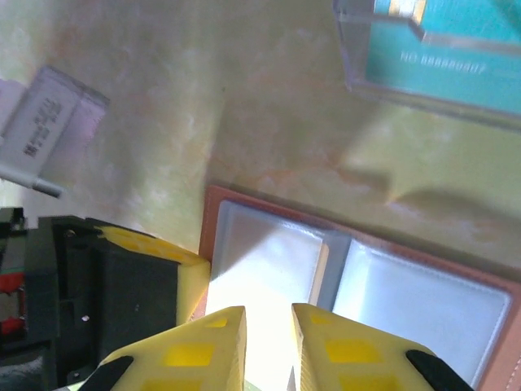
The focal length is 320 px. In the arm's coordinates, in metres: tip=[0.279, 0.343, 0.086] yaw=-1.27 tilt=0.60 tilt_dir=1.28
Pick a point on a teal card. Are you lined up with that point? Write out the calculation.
Teal card: pixel (456, 41)
Spot straight below the gripper: (331, 262)
Offset right in the picture: about 0.046 m
Offset up in the picture: about 0.083 m
Picture right, in the arm's axes = (cos(yaw), sin(yaw)) = (cos(-1.27), sin(-1.27)) = (0.296, -0.955)
Picture up, in the arm's axes = (-sin(yaw), cos(yaw)) = (0.955, 0.296)
Move = offset right * picture right + offset up * picture up = 0.046 * (0.296, -0.955) + 0.083 * (0.955, 0.296) = (0.093, -0.019) m
New position = tip + move = (0.279, 0.343) + (0.093, -0.019) = (0.372, 0.324) m
Length of the move = sqrt(0.093^2 + (-0.019)^2) = 0.095 m
Lined up (within 0.02 m)? 0.095 >= 0.02, so no
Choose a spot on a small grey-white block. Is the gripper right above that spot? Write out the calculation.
Small grey-white block: pixel (49, 122)
Spot straight below the gripper: (331, 262)
Offset right in the picture: about -0.077 m
Offset up in the picture: about 0.062 m
Picture right, in the arm's axes = (cos(yaw), sin(yaw)) = (cos(-1.27), sin(-1.27)) = (0.296, -0.955)
Picture up, in the arm's axes = (-sin(yaw), cos(yaw)) = (0.955, 0.296)
Move = offset right * picture right + offset up * picture up = -0.077 * (0.296, -0.955) + 0.062 * (0.955, 0.296) = (0.036, 0.092) m
New position = tip + move = (0.279, 0.343) + (0.036, 0.092) = (0.315, 0.435) m
Length of the move = sqrt(0.036^2 + 0.092^2) = 0.099 m
Lined up (within 0.02 m)? 0.099 >= 0.02, so no
